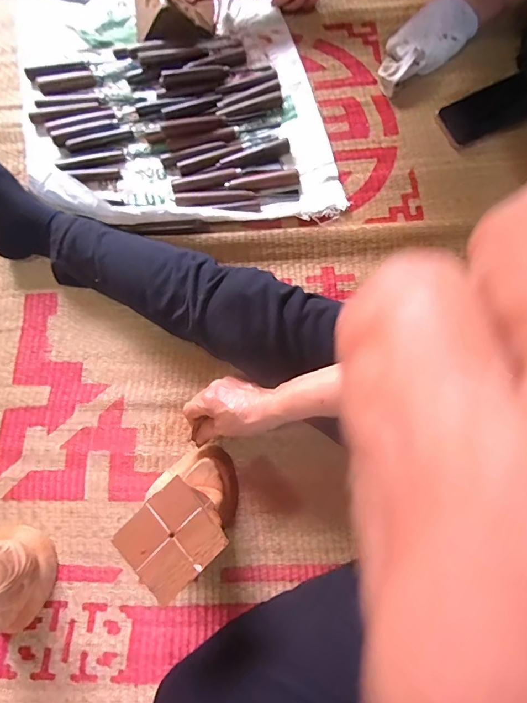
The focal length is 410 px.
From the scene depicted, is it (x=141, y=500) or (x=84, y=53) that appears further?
(x=84, y=53)

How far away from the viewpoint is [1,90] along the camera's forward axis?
0.671 metres

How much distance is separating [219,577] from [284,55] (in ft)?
2.610

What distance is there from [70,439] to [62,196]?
336mm

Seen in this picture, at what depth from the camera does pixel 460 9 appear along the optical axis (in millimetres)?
617

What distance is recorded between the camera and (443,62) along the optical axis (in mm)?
646

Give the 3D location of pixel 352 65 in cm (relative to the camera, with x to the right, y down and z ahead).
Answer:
(14.8, -47.8, 66.8)

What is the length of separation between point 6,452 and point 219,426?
0.998 ft

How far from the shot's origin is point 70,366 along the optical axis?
1.893ft

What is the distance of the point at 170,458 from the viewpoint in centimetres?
54.7

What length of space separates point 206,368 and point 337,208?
1.021 feet

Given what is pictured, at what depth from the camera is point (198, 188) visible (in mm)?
612

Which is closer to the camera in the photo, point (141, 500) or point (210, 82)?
point (141, 500)

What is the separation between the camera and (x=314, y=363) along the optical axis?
46.5cm

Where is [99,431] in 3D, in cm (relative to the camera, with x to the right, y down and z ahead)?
(-22.4, 10.9, 55.6)

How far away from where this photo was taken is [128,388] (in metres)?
0.570

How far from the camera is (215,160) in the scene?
0.623 m

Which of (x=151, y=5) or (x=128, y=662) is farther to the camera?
(x=151, y=5)

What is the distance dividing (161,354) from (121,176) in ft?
0.970

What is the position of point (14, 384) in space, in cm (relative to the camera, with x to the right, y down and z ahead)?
(-35.1, 4.6, 57.3)

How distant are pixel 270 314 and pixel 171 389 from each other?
194mm
